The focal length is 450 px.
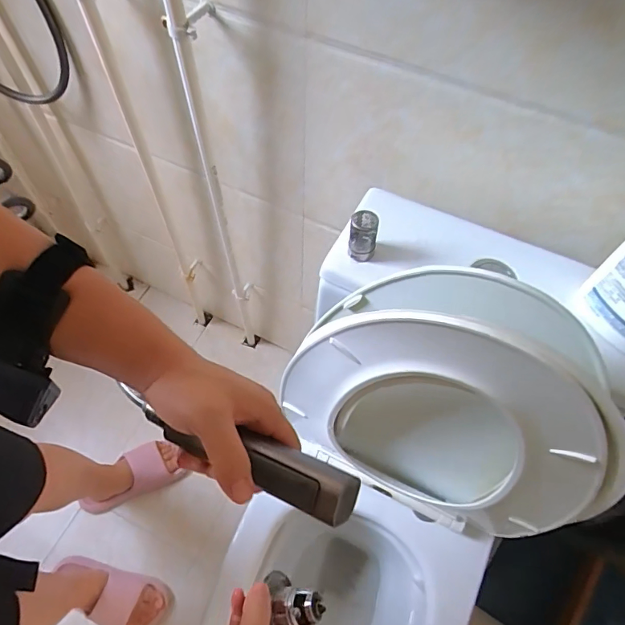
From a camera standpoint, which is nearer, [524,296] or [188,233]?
[524,296]

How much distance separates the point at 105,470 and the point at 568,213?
39.12 inches

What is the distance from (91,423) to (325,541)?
0.773m

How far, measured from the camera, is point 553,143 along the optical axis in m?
0.477

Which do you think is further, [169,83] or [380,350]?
[169,83]

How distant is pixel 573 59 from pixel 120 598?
1.194 meters

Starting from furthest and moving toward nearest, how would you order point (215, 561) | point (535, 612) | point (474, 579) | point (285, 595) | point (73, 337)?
point (215, 561) > point (535, 612) > point (474, 579) > point (285, 595) > point (73, 337)

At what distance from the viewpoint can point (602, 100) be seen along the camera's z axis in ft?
1.360

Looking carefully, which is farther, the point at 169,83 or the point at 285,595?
the point at 169,83

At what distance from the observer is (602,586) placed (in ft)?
2.802

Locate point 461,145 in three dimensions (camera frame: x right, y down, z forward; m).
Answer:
(0.172, -0.193, 0.527)

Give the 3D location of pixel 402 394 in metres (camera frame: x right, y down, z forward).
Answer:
(0.098, 0.090, 0.490)

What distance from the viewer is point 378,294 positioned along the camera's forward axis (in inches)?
17.61

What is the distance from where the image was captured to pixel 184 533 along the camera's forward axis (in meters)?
1.062

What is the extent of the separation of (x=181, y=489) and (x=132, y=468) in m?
0.130

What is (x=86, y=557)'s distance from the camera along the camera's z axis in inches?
39.64

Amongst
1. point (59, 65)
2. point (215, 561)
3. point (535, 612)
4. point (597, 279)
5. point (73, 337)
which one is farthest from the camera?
point (215, 561)

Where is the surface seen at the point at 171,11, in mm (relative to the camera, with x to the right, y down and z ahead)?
(-158, -335, 512)

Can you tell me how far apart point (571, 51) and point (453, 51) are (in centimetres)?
10.2

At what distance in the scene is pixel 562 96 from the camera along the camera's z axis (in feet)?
1.429

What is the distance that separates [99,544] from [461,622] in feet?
2.656

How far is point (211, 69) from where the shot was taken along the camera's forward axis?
61.4 centimetres

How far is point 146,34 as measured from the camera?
0.641 meters
